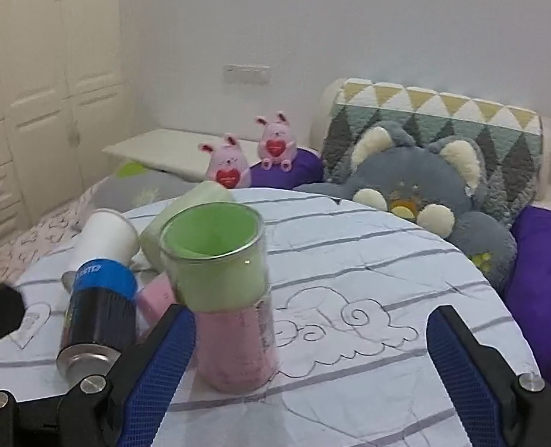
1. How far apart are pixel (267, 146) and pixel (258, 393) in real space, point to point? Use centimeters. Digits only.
84.7
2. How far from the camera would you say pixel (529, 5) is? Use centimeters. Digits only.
74.9
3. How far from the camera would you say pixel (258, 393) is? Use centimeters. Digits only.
25.7
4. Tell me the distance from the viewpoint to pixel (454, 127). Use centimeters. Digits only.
92.5
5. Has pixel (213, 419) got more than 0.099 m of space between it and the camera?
yes
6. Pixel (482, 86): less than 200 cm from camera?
yes
